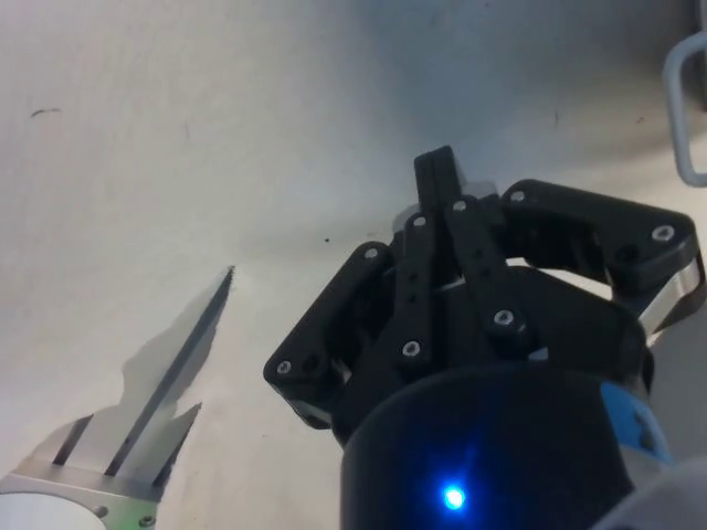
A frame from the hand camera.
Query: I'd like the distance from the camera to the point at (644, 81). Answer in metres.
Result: Roughly 0.511 metres from the viewpoint.
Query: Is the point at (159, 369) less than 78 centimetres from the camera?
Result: yes
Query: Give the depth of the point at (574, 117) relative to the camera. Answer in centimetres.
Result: Its depth is about 50.6 centimetres.
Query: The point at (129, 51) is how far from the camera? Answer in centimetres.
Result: The point at (129, 51) sits about 38.6 centimetres away.
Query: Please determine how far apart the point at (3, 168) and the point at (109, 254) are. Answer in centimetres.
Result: Roughly 8.0 centimetres.
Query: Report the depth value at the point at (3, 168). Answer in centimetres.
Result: The point at (3, 168) sits about 39.4 centimetres away.
